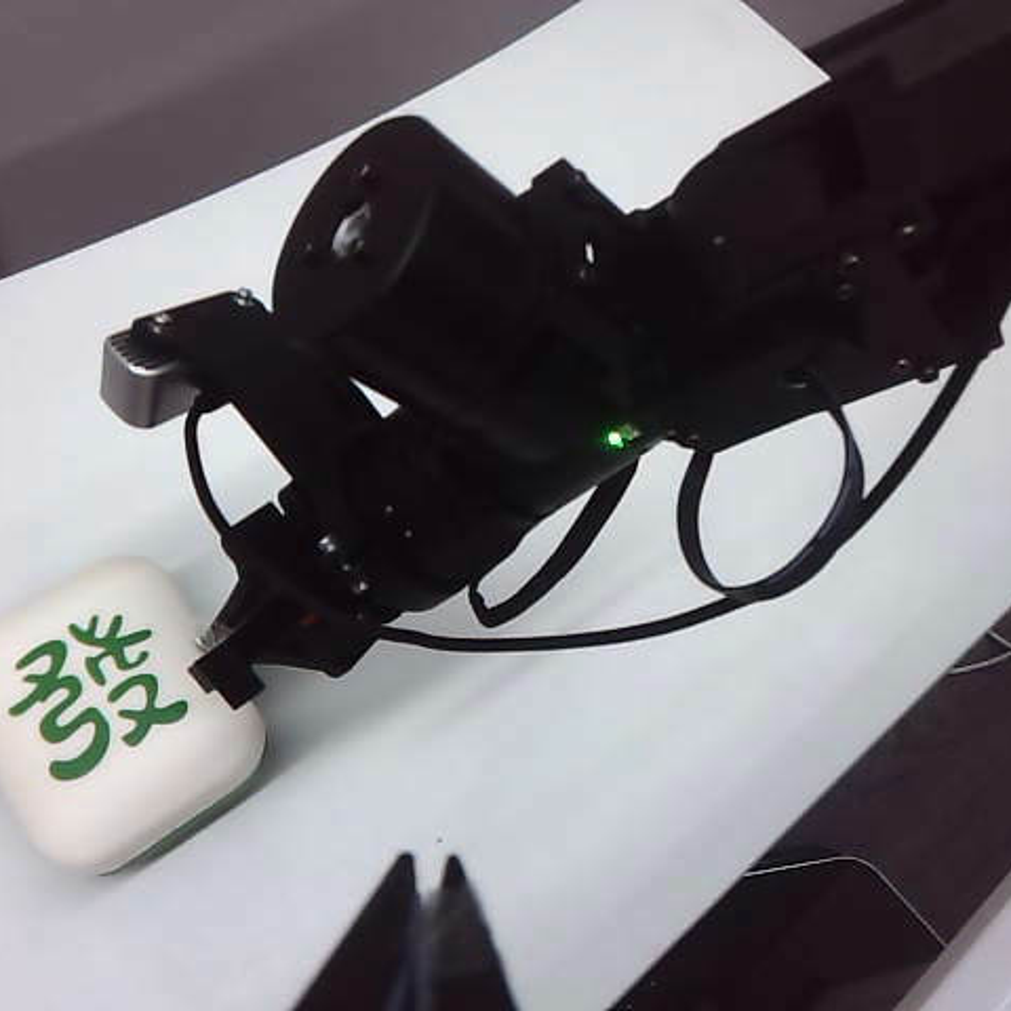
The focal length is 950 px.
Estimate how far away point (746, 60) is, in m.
0.645
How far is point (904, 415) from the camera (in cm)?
53.0
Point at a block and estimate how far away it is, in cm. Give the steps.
Pixel: (112, 708)
Edge pixels: (30, 601), (182, 829)
Span in the image = √((182 - 30)² + (829 - 601)²) = 274 px
Actual span ≈ 10.2 cm
Distance = focal length × actual span / span in the image = 950 × 10.2 / 274 = 35.4 cm
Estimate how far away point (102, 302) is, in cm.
49.0
